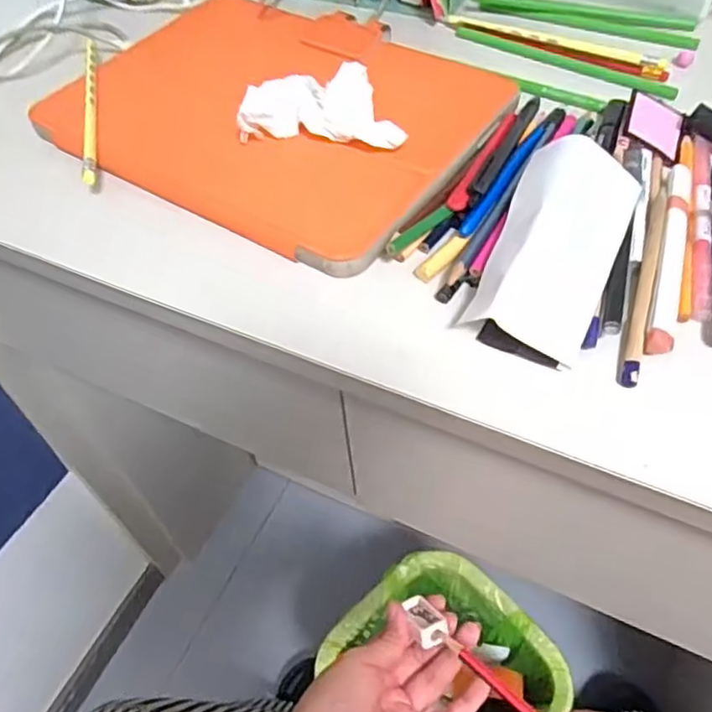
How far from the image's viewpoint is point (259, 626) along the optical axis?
3.281ft

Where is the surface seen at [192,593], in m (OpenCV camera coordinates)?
(-0.258, 0.374, 1.018)

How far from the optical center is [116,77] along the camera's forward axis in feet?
1.515

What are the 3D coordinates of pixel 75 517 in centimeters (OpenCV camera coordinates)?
(-34.8, 20.1, 80.1)

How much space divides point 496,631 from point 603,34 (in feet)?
1.959

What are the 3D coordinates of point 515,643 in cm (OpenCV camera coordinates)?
(17.4, 31.4, 70.3)

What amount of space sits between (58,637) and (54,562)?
0.125 meters

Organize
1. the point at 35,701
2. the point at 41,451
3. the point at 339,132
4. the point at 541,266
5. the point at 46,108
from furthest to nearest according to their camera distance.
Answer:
the point at 35,701, the point at 41,451, the point at 46,108, the point at 339,132, the point at 541,266

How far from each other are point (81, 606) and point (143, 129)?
688 millimetres

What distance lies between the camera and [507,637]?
0.704 meters

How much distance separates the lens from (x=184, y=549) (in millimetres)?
1031

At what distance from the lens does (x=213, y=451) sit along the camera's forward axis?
103.8 cm

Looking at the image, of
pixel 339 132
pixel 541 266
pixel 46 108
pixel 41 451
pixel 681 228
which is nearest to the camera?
pixel 541 266

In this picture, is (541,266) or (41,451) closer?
(541,266)

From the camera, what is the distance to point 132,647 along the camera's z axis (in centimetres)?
97.4

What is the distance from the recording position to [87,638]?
2.960 ft

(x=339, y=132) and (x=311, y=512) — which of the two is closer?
(x=339, y=132)

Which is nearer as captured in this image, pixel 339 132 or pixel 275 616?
pixel 339 132

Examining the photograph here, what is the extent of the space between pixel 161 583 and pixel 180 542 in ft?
0.220

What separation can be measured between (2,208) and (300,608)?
0.758m

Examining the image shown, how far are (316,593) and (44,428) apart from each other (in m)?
0.507

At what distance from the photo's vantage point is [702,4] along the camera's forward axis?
0.476 metres

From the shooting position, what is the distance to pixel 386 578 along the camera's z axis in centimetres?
73.2
